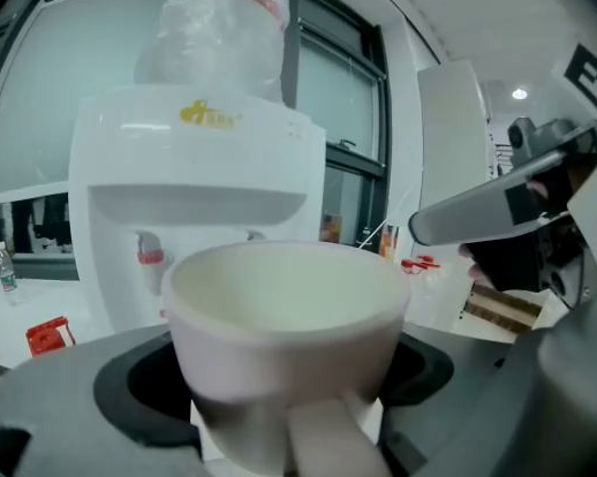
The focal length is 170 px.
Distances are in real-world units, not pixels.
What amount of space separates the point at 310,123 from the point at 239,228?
0.160 metres

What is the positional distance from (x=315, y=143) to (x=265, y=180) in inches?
3.36

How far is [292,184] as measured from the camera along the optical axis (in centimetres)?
19.7

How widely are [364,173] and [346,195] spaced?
0.312 metres

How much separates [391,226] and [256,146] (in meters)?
1.083

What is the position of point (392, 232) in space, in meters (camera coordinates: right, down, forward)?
(0.590, -0.039, 1.036)

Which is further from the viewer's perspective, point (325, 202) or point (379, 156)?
point (325, 202)

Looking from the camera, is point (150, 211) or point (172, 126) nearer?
point (172, 126)

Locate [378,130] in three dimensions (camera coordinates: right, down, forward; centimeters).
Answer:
(62.4, -81.7, 115.8)

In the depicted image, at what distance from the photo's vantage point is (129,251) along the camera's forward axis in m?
0.143

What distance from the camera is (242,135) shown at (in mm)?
155

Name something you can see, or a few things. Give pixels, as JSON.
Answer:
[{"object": "cup", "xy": [285, 317]}]

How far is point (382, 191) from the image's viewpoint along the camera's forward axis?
1258 mm

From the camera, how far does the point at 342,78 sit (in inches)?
36.95

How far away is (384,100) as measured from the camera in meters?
1.079

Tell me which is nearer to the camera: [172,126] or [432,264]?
[172,126]

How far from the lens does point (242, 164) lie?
6.37 inches

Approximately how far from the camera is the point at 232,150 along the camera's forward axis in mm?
153
